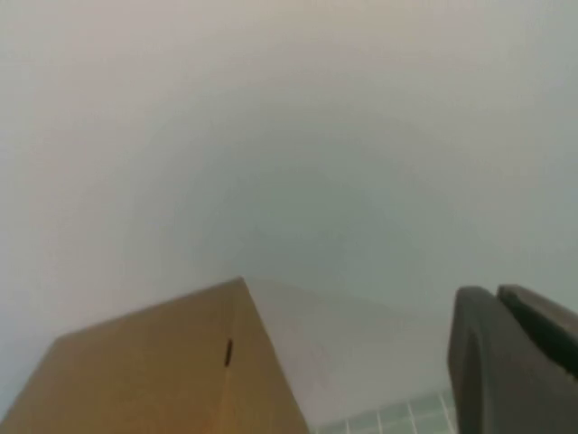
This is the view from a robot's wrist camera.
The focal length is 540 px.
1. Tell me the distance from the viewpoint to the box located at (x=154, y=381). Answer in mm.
534 millimeters
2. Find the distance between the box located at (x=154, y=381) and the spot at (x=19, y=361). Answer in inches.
9.8 inches
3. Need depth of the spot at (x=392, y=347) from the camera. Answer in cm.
71.1 centimeters
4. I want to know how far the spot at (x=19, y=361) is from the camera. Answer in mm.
681 millimeters
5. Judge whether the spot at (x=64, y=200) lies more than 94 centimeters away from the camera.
no
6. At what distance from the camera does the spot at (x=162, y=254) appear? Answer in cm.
62.1 centimeters
